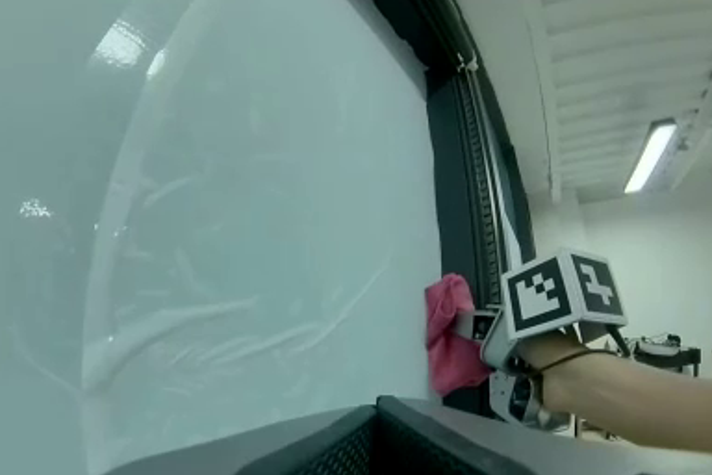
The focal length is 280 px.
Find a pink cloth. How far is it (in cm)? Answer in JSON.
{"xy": [453, 359], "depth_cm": 33.2}
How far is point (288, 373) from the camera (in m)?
0.17
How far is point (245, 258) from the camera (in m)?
0.16
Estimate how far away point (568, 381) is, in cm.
19.1
